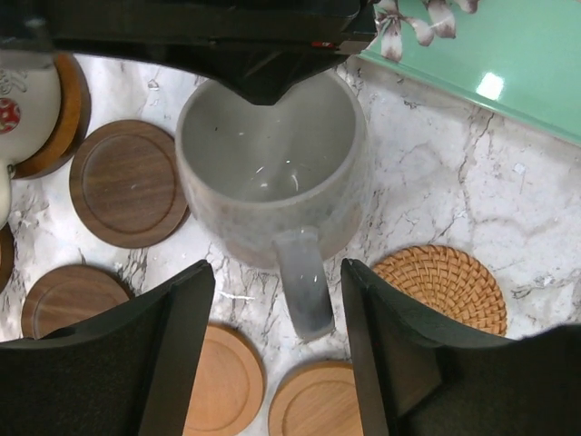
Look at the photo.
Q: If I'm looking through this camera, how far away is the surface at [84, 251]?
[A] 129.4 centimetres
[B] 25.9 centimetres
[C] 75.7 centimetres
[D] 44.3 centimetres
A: B
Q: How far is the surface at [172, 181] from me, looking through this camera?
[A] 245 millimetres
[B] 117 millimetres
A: A
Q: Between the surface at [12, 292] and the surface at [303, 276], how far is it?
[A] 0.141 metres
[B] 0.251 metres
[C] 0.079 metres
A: B
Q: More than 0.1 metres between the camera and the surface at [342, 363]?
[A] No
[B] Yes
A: B
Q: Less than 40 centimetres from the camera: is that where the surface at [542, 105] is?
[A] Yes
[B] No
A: A
